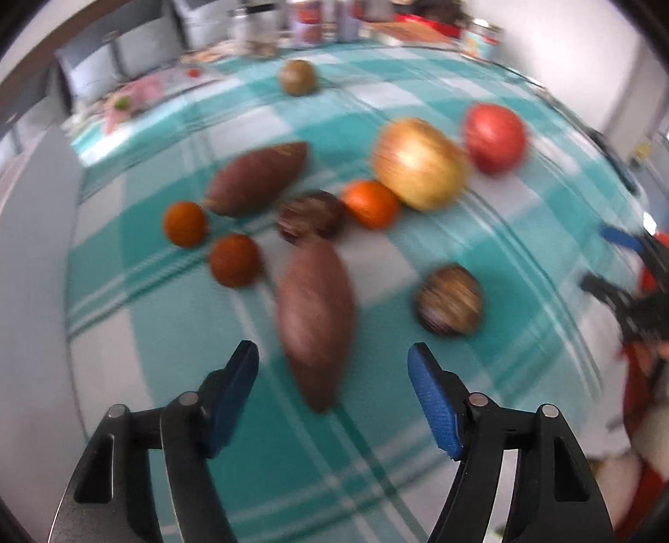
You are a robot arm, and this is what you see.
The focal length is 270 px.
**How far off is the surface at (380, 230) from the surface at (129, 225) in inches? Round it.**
8 inches

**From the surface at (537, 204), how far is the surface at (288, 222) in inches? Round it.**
9 inches

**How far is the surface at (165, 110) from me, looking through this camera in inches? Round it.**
11 inches

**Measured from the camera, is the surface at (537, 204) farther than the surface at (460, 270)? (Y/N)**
Y

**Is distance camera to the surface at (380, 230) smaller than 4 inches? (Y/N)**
N

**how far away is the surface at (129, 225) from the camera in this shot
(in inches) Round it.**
7 inches

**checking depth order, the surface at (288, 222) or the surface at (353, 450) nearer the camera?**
the surface at (353, 450)

